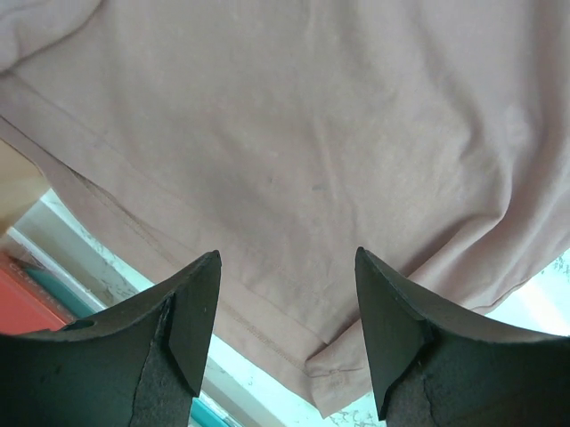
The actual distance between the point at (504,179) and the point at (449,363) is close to 22 centimetres.
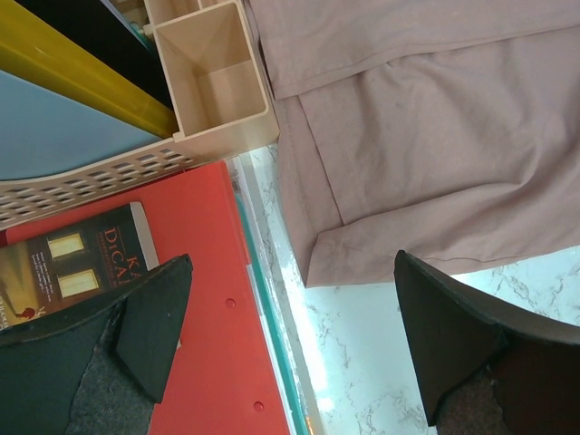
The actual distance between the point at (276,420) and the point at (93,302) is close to 24 centimetres.
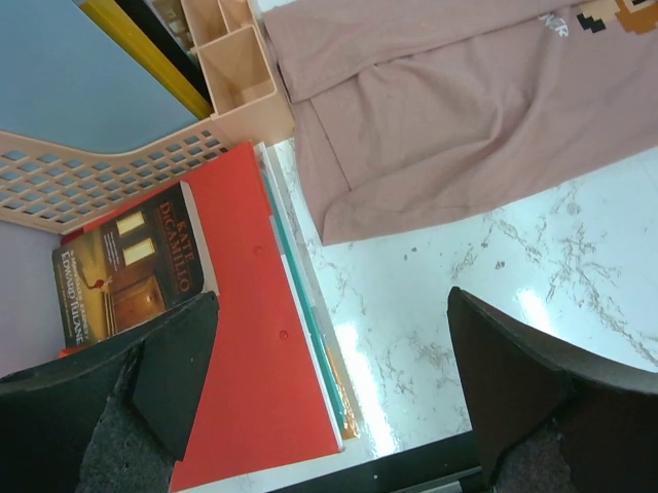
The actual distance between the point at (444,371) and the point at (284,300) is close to 17 centimetres.
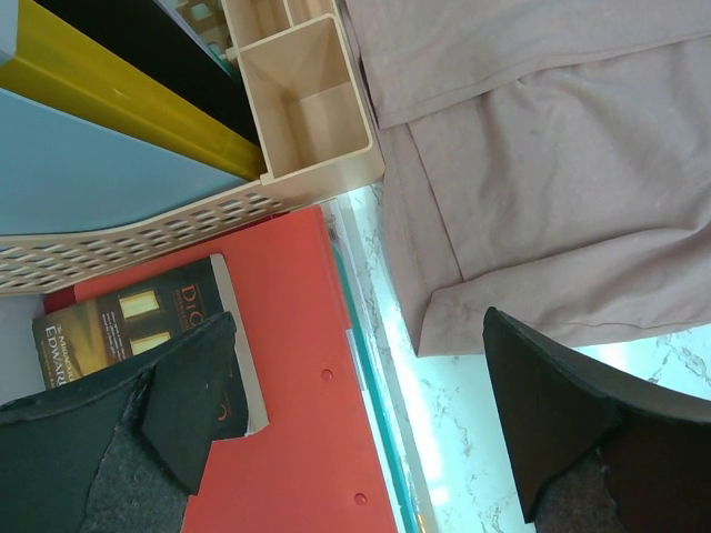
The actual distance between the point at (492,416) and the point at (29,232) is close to 32 centimetres.
